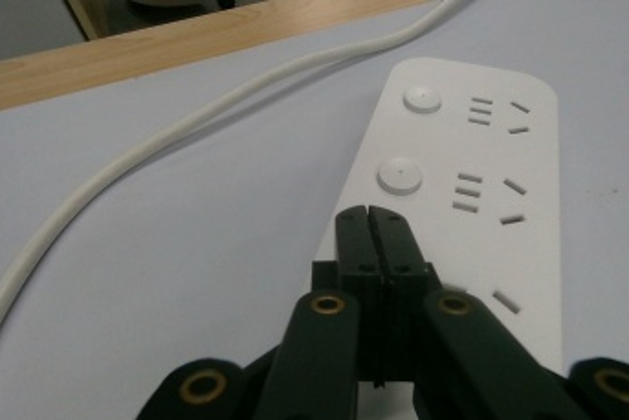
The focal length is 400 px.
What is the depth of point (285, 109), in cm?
20.1
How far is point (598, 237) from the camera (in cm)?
15.2
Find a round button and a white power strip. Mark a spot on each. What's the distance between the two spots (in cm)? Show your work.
Round button: at (400, 176), depth ≈ 12.9 cm
White power strip: at (457, 162), depth ≈ 13.5 cm
Gap across the image ≈ 2.1 cm
Depth gap = 13.5 - 12.9 = 0.6 cm
Total distance = √(gap across the image² + depth gap²) = √(2.1² + 0.6²) = 2.2 cm
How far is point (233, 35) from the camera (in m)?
0.282
